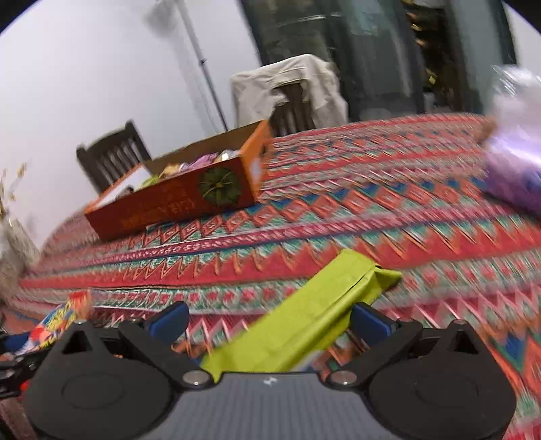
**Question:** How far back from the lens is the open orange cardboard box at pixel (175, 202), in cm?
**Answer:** 32.7cm.

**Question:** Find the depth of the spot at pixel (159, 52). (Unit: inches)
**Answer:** 49.3in.

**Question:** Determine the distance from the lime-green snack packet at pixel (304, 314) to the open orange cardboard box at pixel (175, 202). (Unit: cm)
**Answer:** 25.9cm.

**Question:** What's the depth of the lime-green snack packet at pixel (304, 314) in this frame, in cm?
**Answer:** 13.9cm.

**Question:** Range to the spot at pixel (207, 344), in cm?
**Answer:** 17.1cm.

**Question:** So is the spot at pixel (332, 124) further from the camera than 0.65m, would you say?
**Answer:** Yep.

